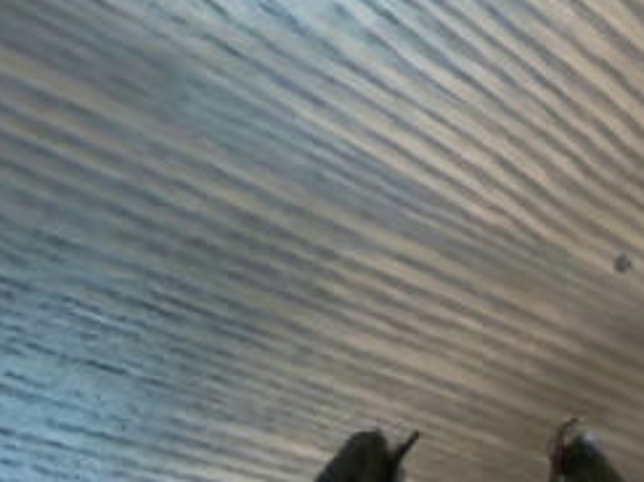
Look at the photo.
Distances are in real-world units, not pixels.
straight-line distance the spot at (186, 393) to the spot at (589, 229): 8 cm.
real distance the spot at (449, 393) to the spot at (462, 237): 3 cm.
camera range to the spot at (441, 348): 16 cm.
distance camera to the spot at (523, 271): 16 cm.
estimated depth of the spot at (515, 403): 17 cm.
